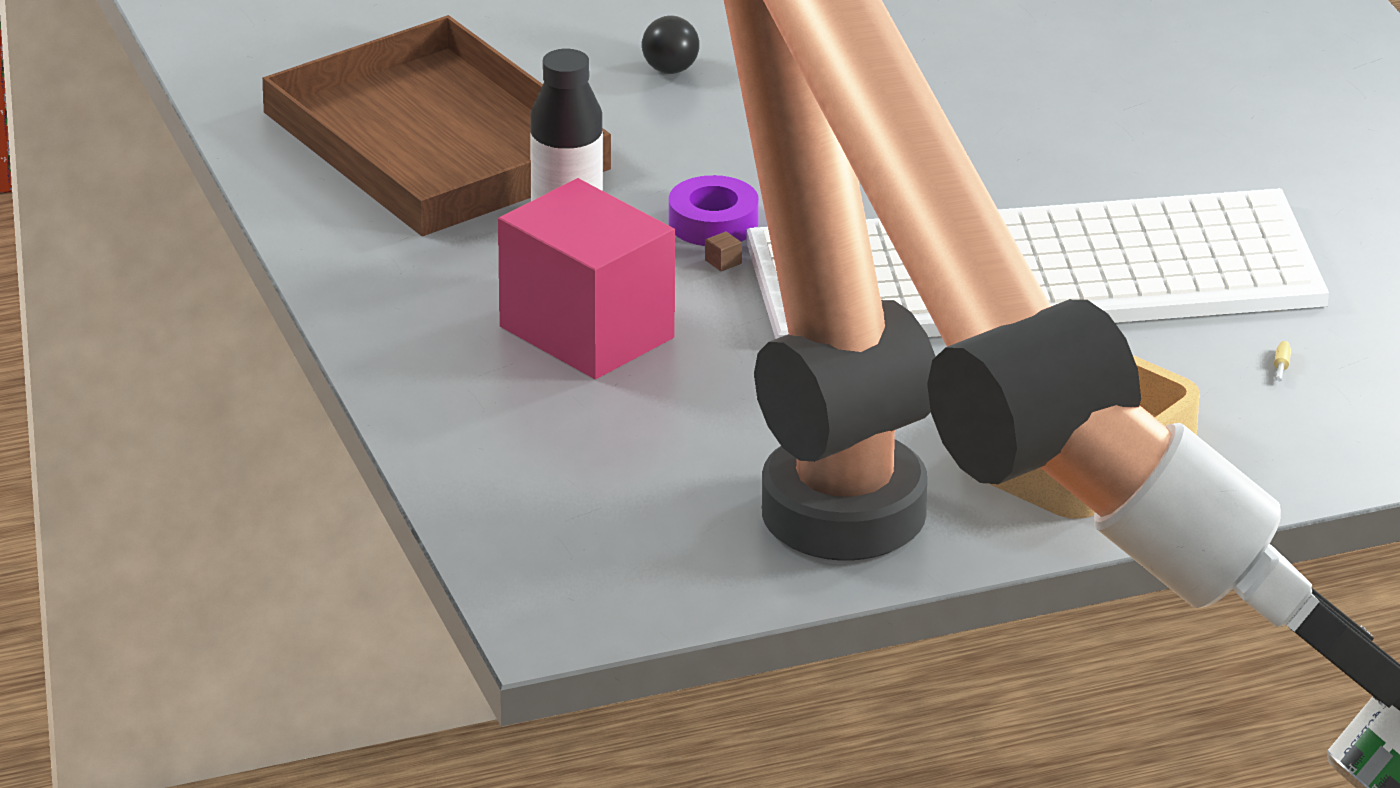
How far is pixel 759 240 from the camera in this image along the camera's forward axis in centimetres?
382.2

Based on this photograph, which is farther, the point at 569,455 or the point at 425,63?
the point at 425,63

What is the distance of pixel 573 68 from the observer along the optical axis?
3.777 metres

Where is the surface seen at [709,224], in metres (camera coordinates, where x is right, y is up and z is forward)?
(0.006, 0.111, 3.833)

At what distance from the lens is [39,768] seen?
490.7 cm

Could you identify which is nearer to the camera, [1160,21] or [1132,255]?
[1132,255]

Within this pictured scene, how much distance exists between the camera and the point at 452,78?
4018mm

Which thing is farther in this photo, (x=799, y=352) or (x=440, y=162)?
(x=440, y=162)

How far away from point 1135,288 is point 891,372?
1.063 feet

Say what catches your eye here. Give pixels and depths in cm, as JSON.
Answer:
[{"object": "box", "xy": [586, 278], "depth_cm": 367.1}, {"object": "block", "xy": [723, 251], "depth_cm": 380.8}]

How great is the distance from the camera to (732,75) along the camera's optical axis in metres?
4.030

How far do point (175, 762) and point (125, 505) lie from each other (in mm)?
266

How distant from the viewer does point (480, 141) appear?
3947mm

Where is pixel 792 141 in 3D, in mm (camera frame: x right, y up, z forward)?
(54, 148, 3453)

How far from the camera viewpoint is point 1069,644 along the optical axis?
5065mm

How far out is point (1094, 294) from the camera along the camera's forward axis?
376.4 centimetres

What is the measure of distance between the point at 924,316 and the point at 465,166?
14.21 inches

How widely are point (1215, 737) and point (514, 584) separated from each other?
1.545 metres
